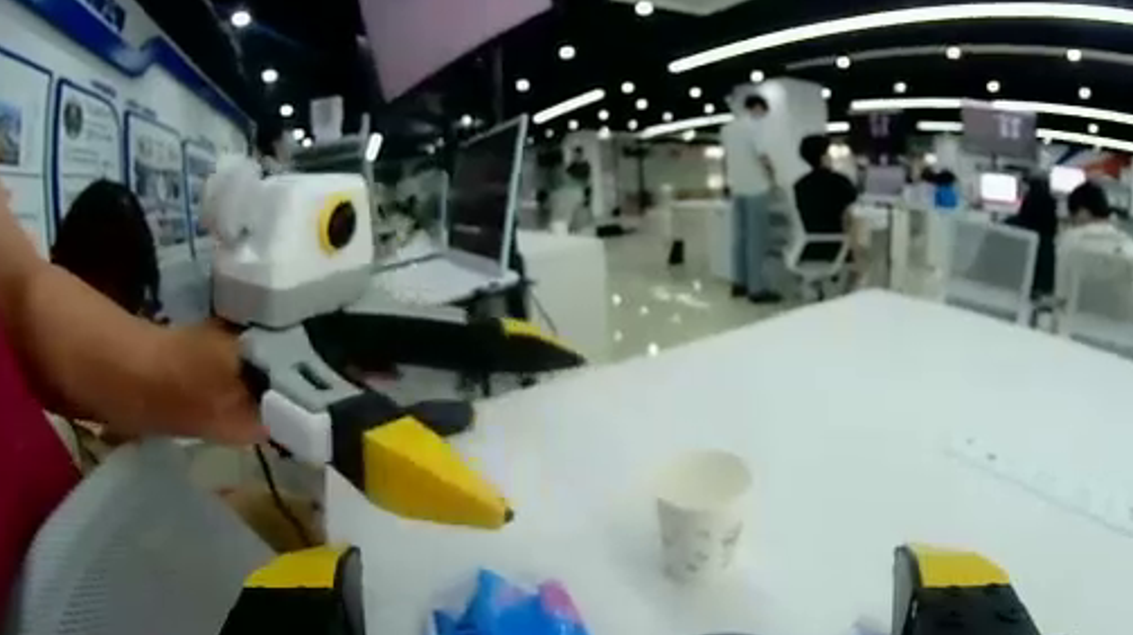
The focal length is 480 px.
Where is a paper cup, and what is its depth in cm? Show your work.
Pixel: (699, 489)
Opposite edges: (658, 515), (742, 515)
Size in pixels = 742 − 658 = 84 px
True size ≈ 5.5 cm
Distance from the camera = focal length × true size ÷ size in pixels = 480 × 5.5 ÷ 84 = 31.4 cm
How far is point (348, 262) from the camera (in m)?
0.20
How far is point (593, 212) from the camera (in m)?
5.31
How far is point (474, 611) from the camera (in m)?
0.26
